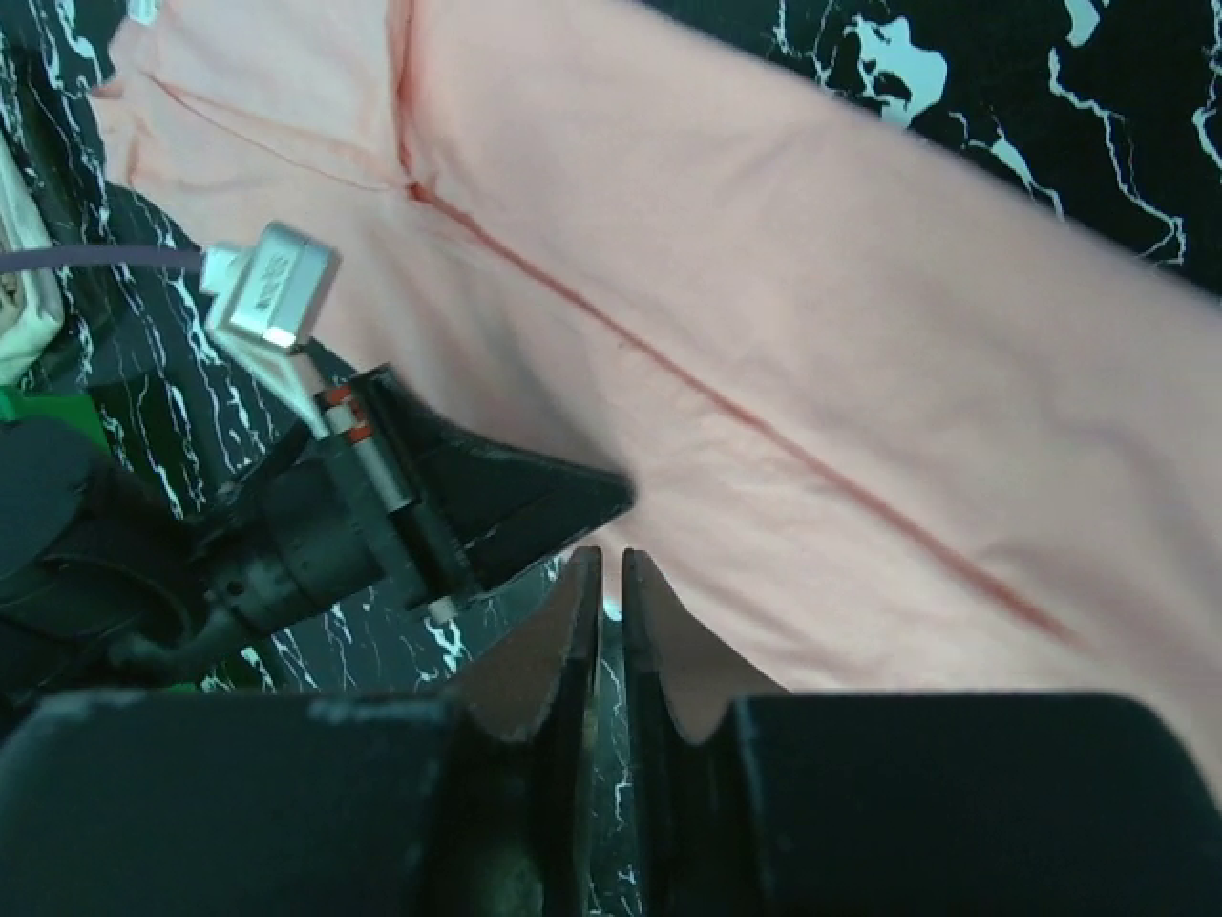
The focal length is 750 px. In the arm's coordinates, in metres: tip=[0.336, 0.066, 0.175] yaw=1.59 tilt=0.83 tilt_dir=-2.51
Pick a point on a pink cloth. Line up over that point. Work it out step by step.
Pink cloth: pixel (909, 419)
Where the gripper would land: (842, 438)
Gap right in the picture ≈ 0.024 m
Gap up in the picture ≈ 0.009 m
Picture right, in the arm's axes = (cos(yaw), sin(yaw)) = (cos(1.59), sin(1.59)) = (-0.019, 1.000)
Picture up, in the arm's axes = (-sin(yaw), cos(yaw)) = (-1.000, -0.019)
Move = gap right * picture right + gap up * picture up = 0.024 * (-0.019, 1.000) + 0.009 * (-1.000, -0.019) = (-0.009, 0.024) m
Goal = tip + move = (0.336, 0.066) + (-0.009, 0.024) = (0.327, 0.090) m
Distance to move = sqrt((-0.009)^2 + 0.024^2) = 0.026 m
Already lined up (within 0.02 m)? 0.026 >= 0.02, so no
